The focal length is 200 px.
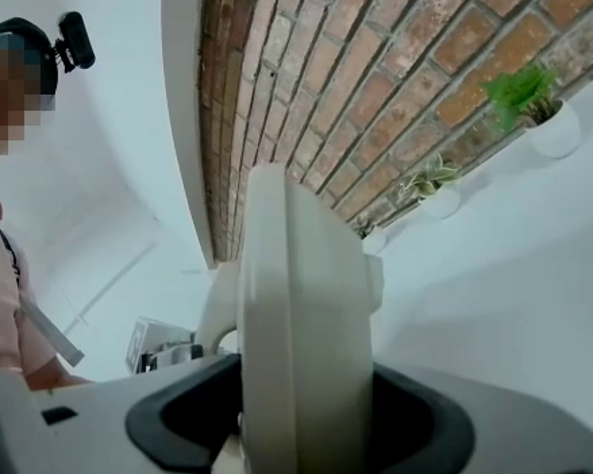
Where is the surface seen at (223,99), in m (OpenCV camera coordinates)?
(-0.215, -0.416, 0.538)

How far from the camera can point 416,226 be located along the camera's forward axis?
1.078 feet

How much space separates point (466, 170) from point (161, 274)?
249.0 centimetres

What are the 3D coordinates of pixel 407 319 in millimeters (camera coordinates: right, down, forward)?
(120, 87, 193)

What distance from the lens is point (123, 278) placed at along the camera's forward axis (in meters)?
1.803

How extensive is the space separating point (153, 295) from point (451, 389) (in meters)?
2.463

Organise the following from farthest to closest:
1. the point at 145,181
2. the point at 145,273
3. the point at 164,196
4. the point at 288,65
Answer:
the point at 145,273 > the point at 145,181 > the point at 164,196 > the point at 288,65

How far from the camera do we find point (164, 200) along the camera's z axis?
49.90 inches

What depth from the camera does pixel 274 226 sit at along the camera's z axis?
0.092 metres

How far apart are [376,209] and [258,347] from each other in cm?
46.5

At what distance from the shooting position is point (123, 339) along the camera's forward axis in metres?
1.558

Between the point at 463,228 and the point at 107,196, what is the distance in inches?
128.15

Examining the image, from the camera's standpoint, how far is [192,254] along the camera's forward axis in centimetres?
201.3

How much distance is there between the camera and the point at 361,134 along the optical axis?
1.247ft

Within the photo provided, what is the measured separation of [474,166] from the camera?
10.76 inches

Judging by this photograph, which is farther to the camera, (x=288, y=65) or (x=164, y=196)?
(x=164, y=196)

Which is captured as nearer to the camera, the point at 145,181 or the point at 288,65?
the point at 288,65

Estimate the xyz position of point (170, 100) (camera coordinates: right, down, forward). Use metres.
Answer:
(-0.351, -0.394, 0.473)

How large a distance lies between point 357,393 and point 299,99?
50.3cm

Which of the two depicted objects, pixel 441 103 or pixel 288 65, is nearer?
pixel 441 103

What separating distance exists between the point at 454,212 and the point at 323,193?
1.156ft

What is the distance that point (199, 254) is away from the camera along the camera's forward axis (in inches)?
67.93

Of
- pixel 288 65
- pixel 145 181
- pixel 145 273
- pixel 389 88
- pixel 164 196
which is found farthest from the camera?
pixel 145 273
